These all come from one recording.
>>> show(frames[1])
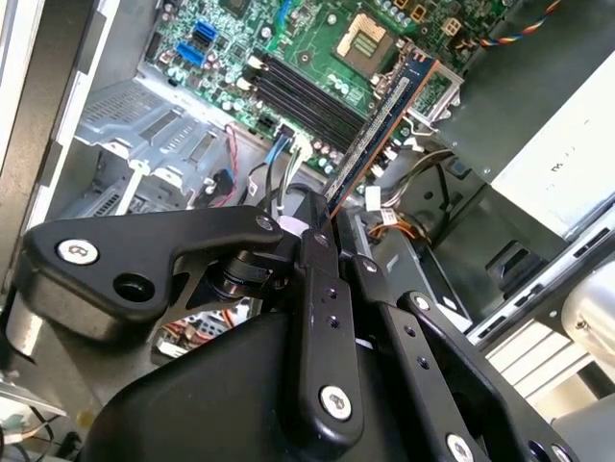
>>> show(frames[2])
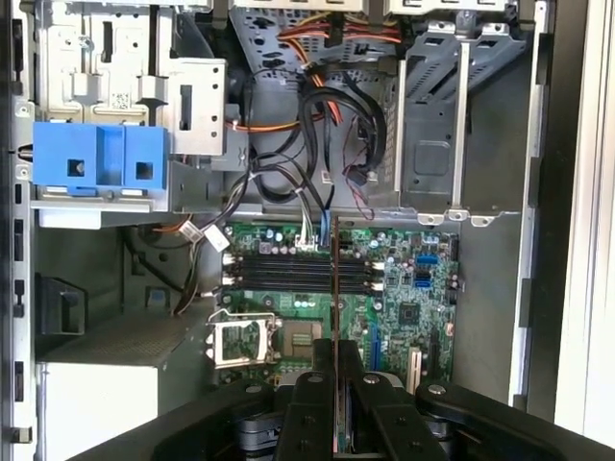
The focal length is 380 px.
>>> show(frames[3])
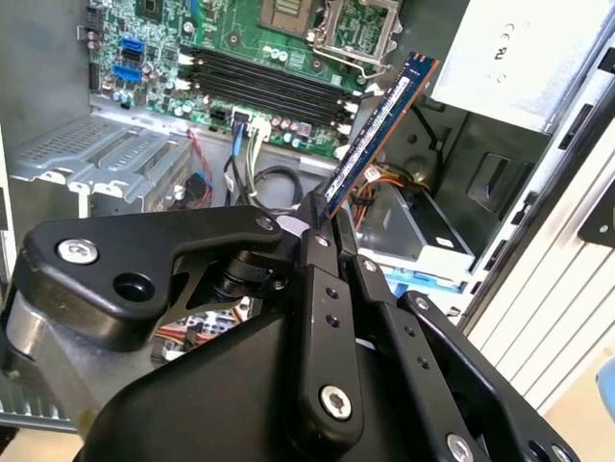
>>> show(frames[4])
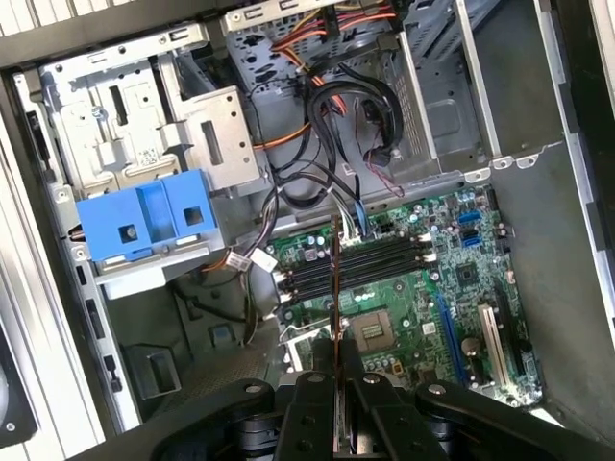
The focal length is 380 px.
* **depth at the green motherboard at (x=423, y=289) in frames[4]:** 395 mm
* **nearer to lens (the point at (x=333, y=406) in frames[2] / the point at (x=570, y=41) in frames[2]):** The point at (x=333, y=406) in frames[2]
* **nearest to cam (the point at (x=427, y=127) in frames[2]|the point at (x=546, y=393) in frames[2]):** The point at (x=546, y=393) in frames[2]
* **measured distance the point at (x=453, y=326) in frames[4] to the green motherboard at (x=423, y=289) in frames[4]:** 52 mm
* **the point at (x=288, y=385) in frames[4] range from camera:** 116 mm
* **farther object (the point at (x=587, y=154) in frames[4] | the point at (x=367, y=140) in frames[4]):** The point at (x=367, y=140) in frames[4]
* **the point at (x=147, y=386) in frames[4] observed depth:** 259 mm
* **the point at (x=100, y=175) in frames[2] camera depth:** 236 mm
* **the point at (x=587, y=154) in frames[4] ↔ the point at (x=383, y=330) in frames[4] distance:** 241 mm
